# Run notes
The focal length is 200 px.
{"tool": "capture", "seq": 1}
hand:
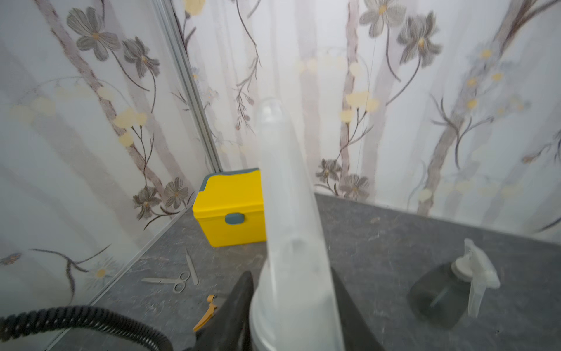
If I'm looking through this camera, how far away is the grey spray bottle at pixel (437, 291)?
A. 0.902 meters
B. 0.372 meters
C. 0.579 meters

B

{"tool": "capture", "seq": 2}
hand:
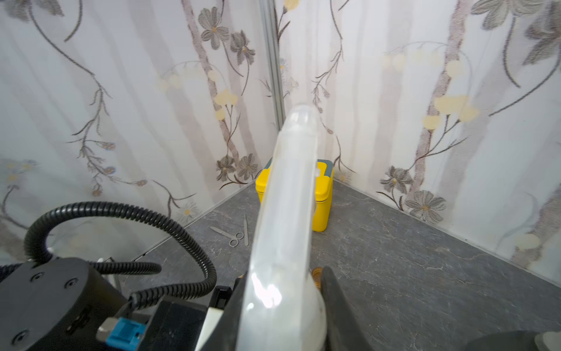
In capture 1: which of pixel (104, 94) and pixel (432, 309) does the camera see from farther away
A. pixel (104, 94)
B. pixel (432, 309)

A

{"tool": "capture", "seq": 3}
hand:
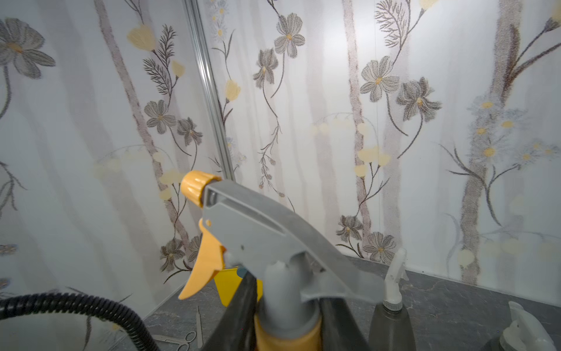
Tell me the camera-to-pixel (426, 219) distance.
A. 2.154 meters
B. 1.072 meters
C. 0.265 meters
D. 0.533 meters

D

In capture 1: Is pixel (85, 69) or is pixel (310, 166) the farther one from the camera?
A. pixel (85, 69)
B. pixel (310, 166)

B

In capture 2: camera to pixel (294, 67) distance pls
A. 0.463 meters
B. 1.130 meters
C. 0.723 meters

C

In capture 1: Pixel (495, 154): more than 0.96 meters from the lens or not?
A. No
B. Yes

A

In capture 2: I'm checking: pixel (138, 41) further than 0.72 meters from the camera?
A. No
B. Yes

A

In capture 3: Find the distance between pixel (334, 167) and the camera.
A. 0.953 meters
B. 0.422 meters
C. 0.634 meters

C

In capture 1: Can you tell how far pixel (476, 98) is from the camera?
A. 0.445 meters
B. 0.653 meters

A

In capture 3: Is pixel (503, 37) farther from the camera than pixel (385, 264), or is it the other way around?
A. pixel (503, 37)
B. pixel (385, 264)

B

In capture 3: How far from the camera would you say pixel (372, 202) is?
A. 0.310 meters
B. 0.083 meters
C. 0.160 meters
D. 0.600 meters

D

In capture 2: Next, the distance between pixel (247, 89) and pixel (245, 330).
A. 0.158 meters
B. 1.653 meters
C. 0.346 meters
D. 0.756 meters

D

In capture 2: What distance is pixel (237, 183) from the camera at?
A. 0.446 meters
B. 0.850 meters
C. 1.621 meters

B

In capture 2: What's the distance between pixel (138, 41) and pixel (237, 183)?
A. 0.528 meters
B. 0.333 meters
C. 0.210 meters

A

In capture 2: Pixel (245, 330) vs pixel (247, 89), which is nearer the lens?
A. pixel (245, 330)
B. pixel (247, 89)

A

